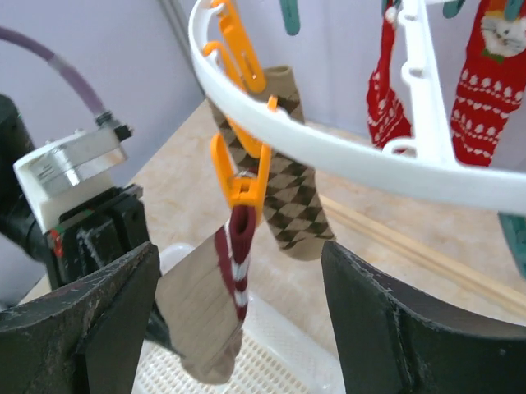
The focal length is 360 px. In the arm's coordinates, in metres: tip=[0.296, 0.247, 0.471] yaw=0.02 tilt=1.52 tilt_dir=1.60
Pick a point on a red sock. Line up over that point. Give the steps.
Red sock: at (504, 45)
Spot straight below the gripper: below the image
Error right in the image ≈ 0.254 m
Error up in the image ≈ 0.282 m
Image right, in the arm's axes = (cos(yaw), sin(yaw)) = (cos(0.02), sin(0.02)) = (1.000, 0.020)
Image up, in the arm's axes = (-sin(yaw), cos(yaw)) = (-0.020, 1.000)
Move = error right × image right + error up × image up = 0.254 × (1.000, 0.020) + 0.282 × (-0.020, 1.000) = (0.248, 0.287) m
New position = tip + move = (0.296, 0.247) + (0.248, 0.287) = (0.544, 0.534) m
Distance to move = √(0.248² + 0.287²) = 0.379 m
Already lined up (within 0.02 m)? 0.379 ≥ 0.02, so no
